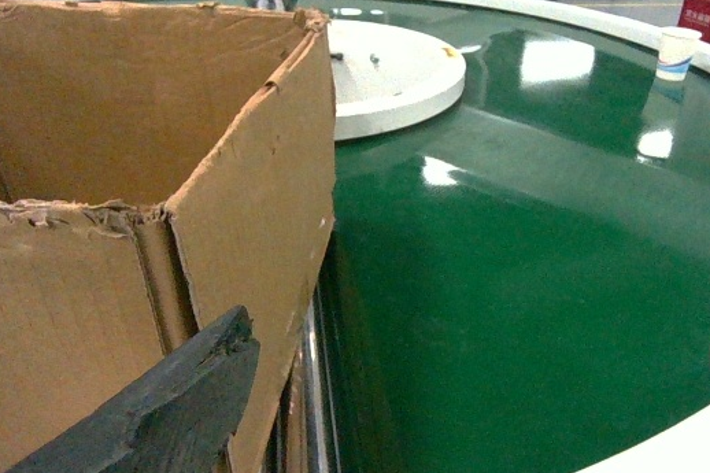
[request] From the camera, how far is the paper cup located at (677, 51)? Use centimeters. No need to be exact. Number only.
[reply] 100
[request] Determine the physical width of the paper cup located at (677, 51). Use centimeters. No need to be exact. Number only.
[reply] 6
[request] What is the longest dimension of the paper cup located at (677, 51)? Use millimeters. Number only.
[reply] 101
